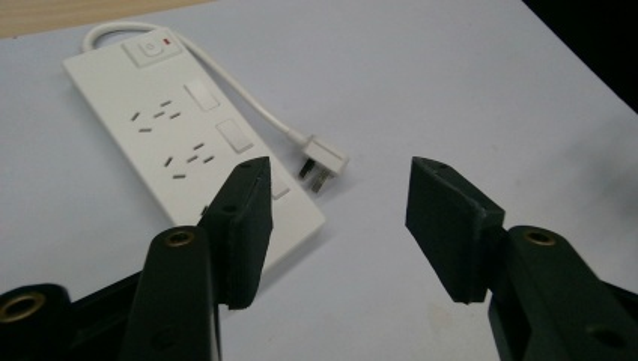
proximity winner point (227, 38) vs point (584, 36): point (227, 38)
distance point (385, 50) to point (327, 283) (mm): 258
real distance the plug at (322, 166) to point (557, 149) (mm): 287
